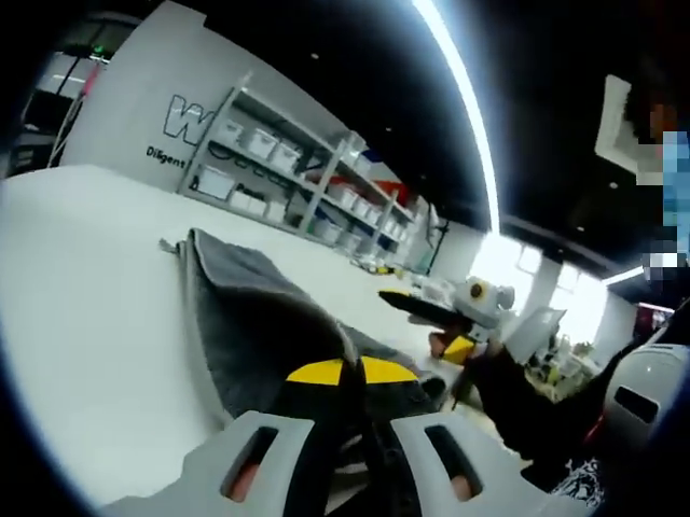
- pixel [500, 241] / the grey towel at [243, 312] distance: 609.0 centimeters
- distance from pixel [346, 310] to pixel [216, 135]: 224.4 centimeters
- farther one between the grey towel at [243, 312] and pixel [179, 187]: pixel [179, 187]
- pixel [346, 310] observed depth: 41.1 centimeters
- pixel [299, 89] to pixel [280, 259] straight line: 310.1 centimeters
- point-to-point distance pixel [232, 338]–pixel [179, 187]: 270.8 centimeters
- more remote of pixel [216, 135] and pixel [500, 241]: pixel [500, 241]
